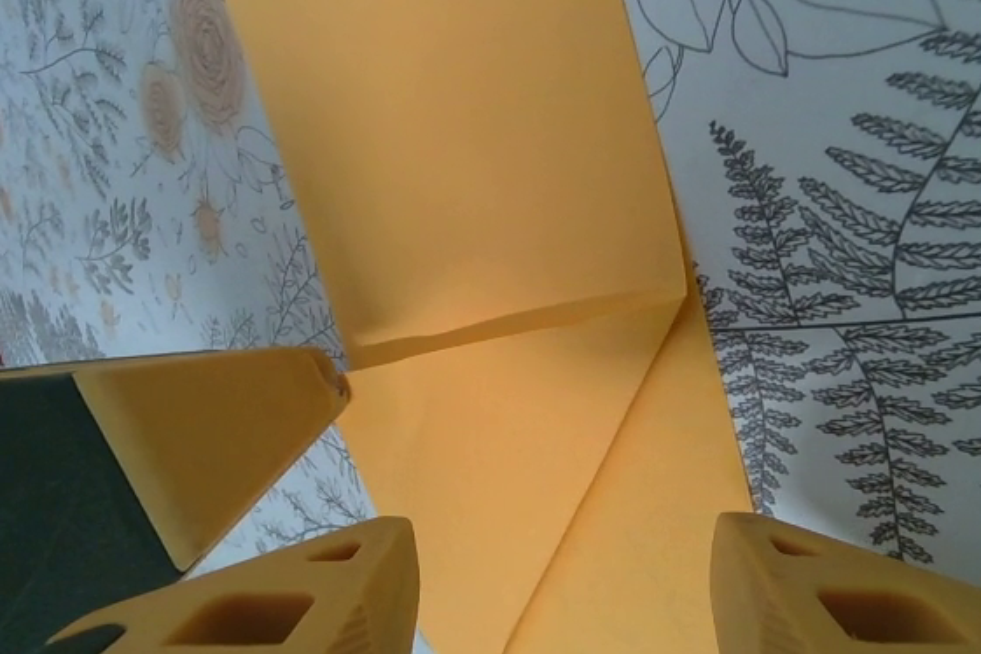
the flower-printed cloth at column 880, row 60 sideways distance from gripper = Right by 35 millimetres
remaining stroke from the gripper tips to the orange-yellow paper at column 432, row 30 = 61 millimetres
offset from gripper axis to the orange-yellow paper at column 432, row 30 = Left by 23 millimetres, up by 61 millimetres
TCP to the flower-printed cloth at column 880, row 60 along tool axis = 12 millimetres
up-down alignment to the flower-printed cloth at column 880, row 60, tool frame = Up by 62 millimetres
